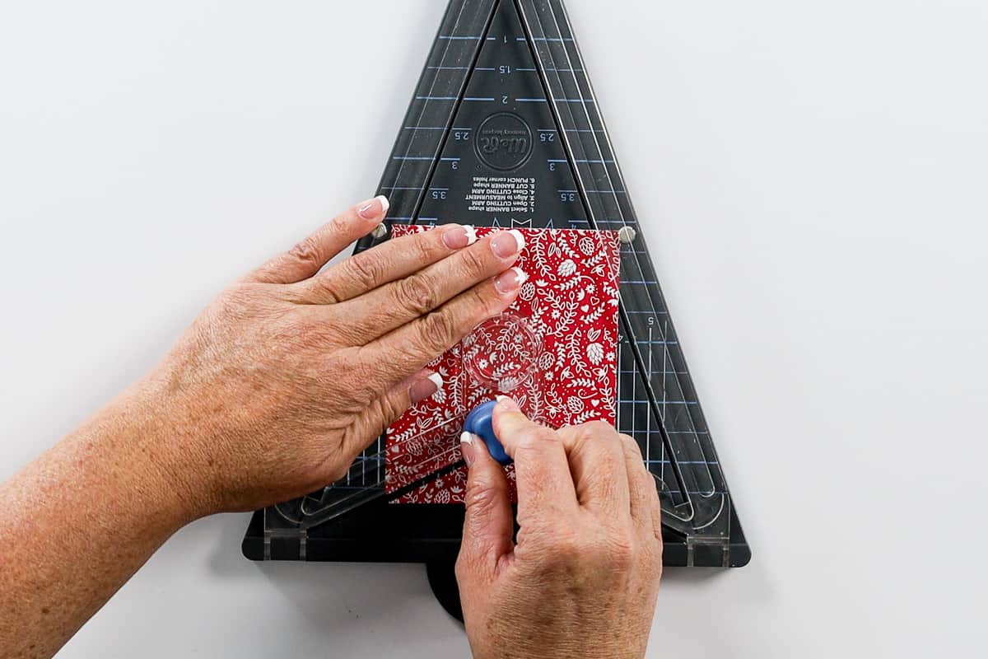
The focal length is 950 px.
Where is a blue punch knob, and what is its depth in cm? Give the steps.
Position in the image: (486, 430)
Edges: (475, 407), (502, 464)
Size in pixels = sqrt((502 - 475)^2 + (464 - 407)^2) = 63 px
Actual size: about 2.7 cm
Depth = focal length * actual size / size in pixels = 950 * 2.7 / 63 = 40.7 cm
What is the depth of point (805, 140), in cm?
45.4
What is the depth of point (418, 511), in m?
0.441
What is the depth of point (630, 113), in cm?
45.4
